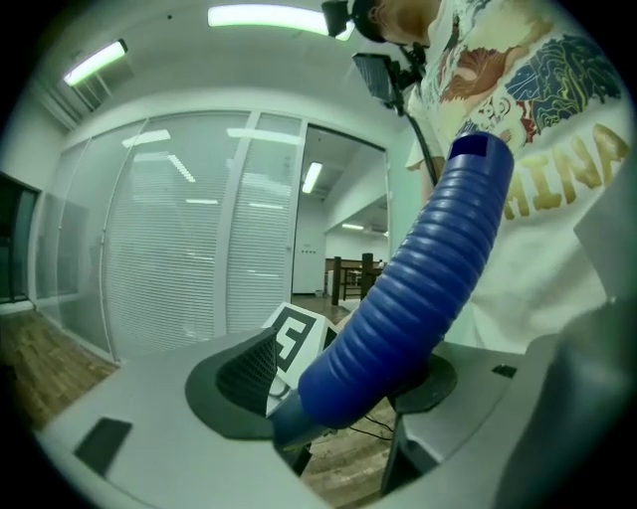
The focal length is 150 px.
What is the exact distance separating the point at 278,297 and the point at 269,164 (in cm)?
103.7

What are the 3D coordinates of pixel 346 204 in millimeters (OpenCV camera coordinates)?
(555, -1244, 3608)

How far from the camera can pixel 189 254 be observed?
2.750ft

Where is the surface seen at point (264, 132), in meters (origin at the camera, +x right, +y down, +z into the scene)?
(-0.523, -1.056, 1.039)

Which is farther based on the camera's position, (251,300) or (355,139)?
(355,139)

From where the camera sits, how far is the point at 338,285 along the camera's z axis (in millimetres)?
3943

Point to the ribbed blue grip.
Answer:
(418, 288)

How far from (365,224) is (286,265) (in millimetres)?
4175

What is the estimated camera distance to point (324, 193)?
4.987m

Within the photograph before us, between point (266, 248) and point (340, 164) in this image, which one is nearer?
point (266, 248)

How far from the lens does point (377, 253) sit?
18.004 ft

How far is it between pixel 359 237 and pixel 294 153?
14.909 feet

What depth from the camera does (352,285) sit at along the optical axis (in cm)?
458.2

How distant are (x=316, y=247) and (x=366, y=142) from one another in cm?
412.4

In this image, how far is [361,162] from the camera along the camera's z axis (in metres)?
2.924

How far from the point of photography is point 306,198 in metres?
5.243

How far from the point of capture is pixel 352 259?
5319 millimetres

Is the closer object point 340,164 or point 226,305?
point 226,305
